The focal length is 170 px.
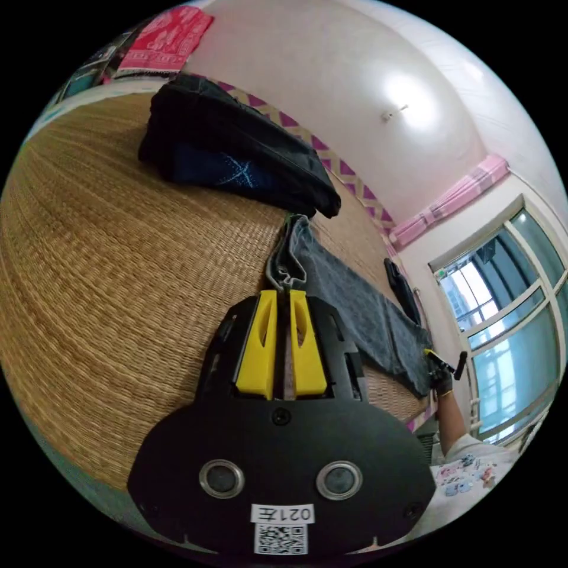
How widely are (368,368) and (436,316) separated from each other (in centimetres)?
147.6

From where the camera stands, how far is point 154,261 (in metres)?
0.110

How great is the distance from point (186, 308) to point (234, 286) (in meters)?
0.052

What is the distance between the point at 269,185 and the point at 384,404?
1.434 ft

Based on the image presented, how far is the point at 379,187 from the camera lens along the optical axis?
1.457 m

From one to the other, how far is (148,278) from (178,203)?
98 mm

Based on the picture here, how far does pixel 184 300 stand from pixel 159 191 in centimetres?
13.3

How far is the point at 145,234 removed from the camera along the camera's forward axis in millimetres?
111

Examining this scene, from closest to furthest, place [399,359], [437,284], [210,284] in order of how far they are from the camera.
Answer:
[210,284] < [399,359] < [437,284]

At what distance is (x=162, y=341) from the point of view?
0.307 ft

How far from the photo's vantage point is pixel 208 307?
130 mm

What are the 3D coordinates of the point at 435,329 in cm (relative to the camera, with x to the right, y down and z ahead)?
(129.7, 35.3, 109.5)

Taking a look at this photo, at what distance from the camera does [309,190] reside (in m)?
0.263

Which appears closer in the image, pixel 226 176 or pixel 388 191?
pixel 226 176

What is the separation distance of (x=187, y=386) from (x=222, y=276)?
100mm

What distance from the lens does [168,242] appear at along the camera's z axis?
12.5 cm

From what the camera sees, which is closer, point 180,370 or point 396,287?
point 180,370

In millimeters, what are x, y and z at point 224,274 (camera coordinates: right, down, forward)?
(-61, -14, 154)

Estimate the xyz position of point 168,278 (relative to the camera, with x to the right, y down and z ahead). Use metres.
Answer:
(-0.096, -0.009, 0.114)

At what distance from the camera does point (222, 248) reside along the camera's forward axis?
0.541ft

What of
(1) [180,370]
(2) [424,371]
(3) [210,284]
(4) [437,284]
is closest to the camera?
(1) [180,370]

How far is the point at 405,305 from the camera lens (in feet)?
1.968

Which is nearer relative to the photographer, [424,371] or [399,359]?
[399,359]
